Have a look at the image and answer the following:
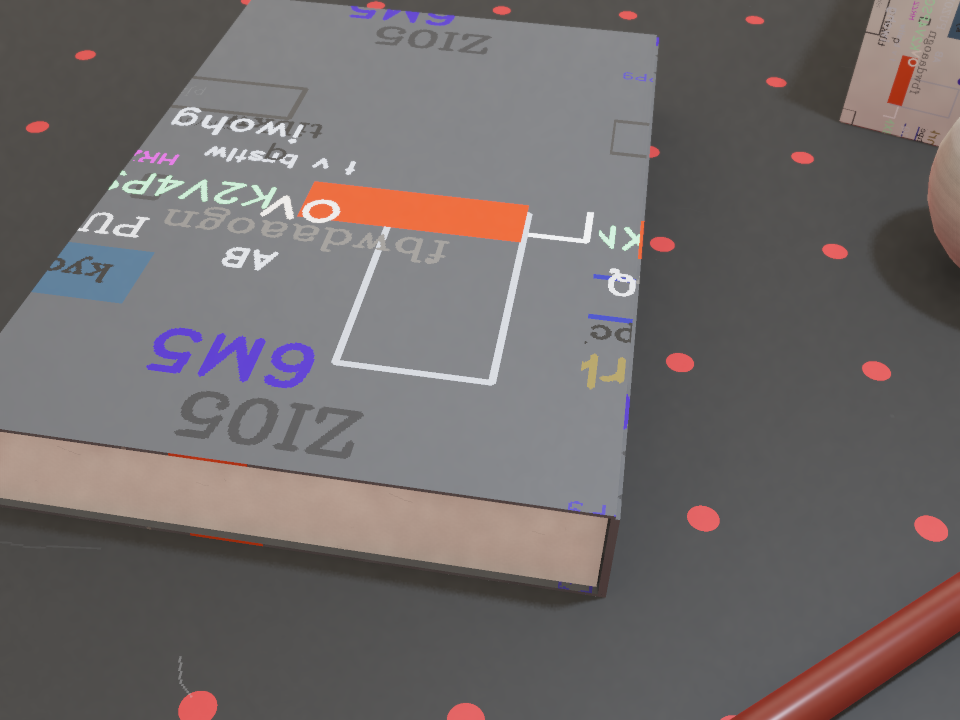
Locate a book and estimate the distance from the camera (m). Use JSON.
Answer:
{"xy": [357, 301], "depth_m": 0.276}

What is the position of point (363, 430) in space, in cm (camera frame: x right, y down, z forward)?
(-2.7, 1.6, 24.2)

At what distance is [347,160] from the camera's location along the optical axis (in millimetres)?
325

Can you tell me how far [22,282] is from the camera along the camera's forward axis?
326 millimetres

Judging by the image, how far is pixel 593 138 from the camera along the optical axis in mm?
338

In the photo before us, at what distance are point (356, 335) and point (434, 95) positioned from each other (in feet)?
0.41

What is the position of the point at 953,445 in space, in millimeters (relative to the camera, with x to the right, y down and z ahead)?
(130, 23, 284)

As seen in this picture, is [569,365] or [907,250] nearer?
[569,365]

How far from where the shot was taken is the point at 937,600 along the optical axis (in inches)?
9.26

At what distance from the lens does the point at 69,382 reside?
0.824 feet

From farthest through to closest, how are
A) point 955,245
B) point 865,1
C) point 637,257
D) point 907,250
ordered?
point 865,1, point 907,250, point 955,245, point 637,257

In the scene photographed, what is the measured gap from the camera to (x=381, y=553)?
0.25 m

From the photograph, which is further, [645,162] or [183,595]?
[645,162]

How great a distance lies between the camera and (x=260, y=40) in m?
0.38

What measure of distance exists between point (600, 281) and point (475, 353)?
0.149 feet

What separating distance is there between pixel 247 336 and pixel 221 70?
0.14 metres

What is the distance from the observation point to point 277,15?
0.40 m

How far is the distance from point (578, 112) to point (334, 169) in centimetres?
8.7
